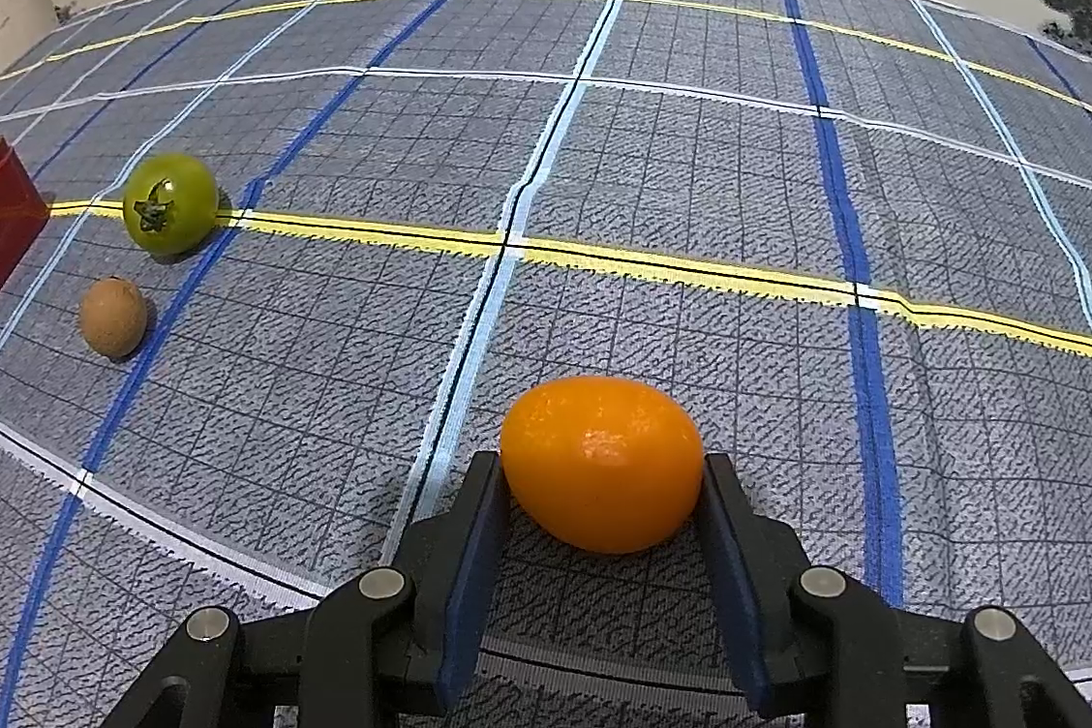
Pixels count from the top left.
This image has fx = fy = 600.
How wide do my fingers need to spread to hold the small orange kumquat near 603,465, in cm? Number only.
3.7
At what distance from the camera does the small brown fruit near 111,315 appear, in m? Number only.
0.136
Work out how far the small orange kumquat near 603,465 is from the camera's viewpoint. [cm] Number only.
9.9
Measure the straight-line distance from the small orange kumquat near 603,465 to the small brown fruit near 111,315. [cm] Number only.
15.5
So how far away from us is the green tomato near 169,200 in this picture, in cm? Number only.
15.6
